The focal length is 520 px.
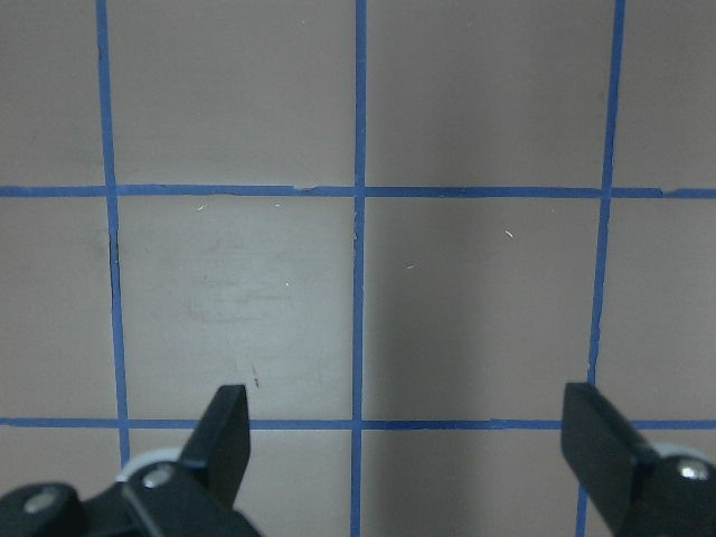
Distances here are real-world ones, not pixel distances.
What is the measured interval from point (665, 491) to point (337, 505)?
51.6 centimetres

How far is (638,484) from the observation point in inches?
4.10

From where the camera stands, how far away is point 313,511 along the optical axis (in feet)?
1.82

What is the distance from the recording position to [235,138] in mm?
499

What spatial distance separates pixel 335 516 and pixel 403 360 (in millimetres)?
186

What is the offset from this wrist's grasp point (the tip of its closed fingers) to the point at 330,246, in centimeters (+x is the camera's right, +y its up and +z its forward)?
(-4.7, 5.8, 35.6)

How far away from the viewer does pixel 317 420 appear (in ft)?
1.77

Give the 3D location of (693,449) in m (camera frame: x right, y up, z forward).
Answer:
(0.344, -0.193, 0.549)

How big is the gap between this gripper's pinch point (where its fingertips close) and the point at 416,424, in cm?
40.5

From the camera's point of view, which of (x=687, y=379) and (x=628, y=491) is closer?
(x=628, y=491)

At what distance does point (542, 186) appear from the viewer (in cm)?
50.8

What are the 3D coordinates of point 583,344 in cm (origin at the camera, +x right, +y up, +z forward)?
(22.0, -7.9, 53.2)

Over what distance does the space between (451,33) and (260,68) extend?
0.18 m

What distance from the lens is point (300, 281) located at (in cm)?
52.0

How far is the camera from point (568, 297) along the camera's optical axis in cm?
52.5

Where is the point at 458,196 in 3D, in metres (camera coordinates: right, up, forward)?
(0.088, 0.068, 0.509)

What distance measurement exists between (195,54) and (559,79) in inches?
13.53

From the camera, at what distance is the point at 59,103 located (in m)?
0.49

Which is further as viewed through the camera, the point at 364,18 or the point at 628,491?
the point at 364,18

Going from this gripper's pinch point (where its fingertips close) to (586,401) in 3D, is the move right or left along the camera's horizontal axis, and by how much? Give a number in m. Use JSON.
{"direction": "right", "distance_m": 0.043}

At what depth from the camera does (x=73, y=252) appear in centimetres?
51.3

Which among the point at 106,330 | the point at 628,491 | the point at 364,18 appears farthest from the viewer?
the point at 106,330

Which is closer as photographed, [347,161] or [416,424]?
[347,161]

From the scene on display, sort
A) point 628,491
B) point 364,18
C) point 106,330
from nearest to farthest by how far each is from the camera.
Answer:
1. point 628,491
2. point 364,18
3. point 106,330

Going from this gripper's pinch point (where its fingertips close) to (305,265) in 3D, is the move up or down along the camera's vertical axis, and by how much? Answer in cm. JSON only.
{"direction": "up", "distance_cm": 4.0}

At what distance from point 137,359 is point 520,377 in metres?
0.39

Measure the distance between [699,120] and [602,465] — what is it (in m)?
0.50
